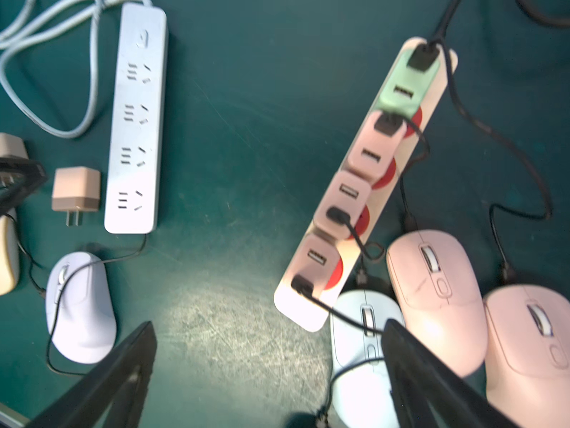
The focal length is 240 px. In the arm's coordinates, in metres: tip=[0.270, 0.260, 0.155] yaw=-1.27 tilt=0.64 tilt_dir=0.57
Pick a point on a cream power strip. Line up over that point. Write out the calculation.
Cream power strip: pixel (299, 316)
Where the gripper would land: (296, 289)
Error right in the image ≈ 0.002 m
Error up in the image ≈ -0.023 m
Image right, in the arm's axes = (cos(yaw), sin(yaw)) = (cos(-1.27), sin(-1.27)) = (0.296, -0.955)
Image up, in the arm's axes = (-sin(yaw), cos(yaw)) = (0.955, 0.296)
Move = error right * image right + error up * image up = 0.002 * (0.296, -0.955) + (-0.023) * (0.955, 0.296) = (-0.021, -0.009) m
Goal = tip + move = (0.270, 0.260) + (-0.021, -0.009) = (0.249, 0.251) m
Length of the move = sqrt((-0.021)^2 + (-0.009)^2) = 0.023 m
Lined up to begin with (within 0.02 m)? 0.023 >= 0.02, so no
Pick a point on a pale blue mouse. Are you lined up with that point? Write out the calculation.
Pale blue mouse: pixel (354, 391)
Where the gripper would land: (296, 289)
Error right in the image ≈ 0.044 m
Error up in the image ≈ -0.072 m
Image right, in the arm's axes = (cos(yaw), sin(yaw)) = (cos(-1.27), sin(-1.27)) = (0.296, -0.955)
Image up, in the arm's axes = (-sin(yaw), cos(yaw)) = (0.955, 0.296)
Move = error right * image right + error up * image up = 0.044 * (0.296, -0.955) + (-0.072) * (0.955, 0.296) = (-0.056, -0.063) m
Goal = tip + move = (0.270, 0.260) + (-0.056, -0.063) = (0.214, 0.197) m
Length of the move = sqrt((-0.056)^2 + (-0.063)^2) = 0.084 m
Lined up (within 0.02 m)? 0.084 >= 0.02, so no
